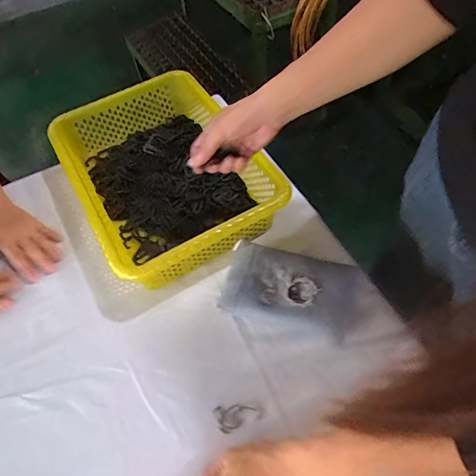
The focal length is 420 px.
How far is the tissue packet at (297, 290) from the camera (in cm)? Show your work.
Edges: (226, 276), (356, 306)
Physical span ≈ 17.5 cm
Apparent span = sqrt((356 - 226)^2 + (306 - 276)^2) = 133 px
Distance from the camera = focal length * physical span / apparent span = 420 * 17.5 / 133 = 55.3 cm
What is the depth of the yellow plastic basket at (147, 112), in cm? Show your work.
Edges: (133, 85), (215, 257)
Physical span ≈ 29.8 cm
Apparent span = sqrt((215 - 133)^2 + (257 - 85)^2) = 191 px
Distance from the camera = focal length * physical span / apparent span = 420 * 29.8 / 191 = 65.5 cm
